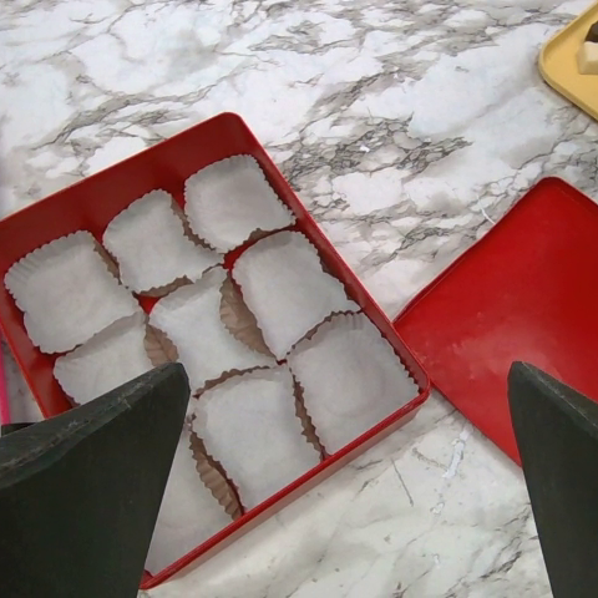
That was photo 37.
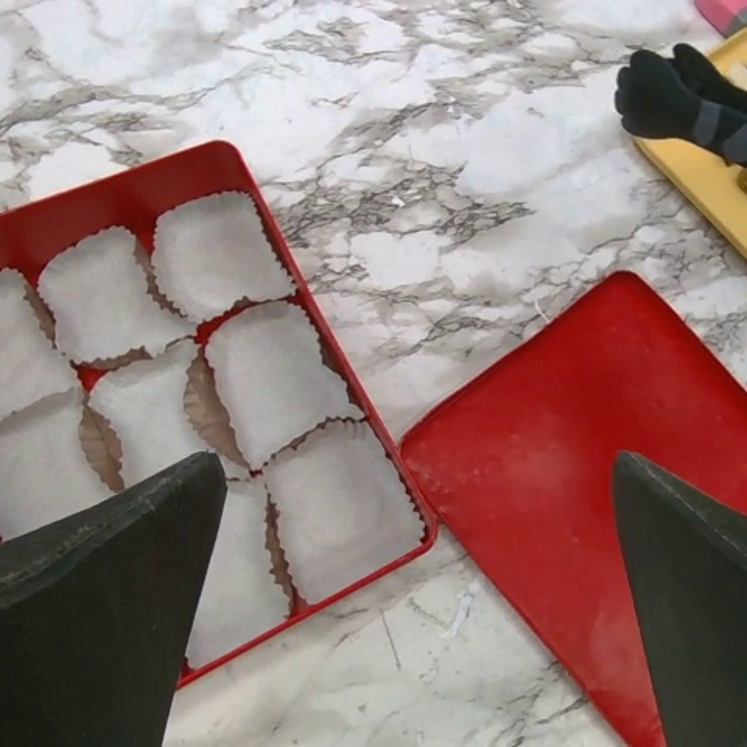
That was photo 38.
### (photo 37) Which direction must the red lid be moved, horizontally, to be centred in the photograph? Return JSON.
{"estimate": "left"}

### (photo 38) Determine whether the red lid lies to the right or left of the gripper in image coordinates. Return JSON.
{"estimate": "right"}

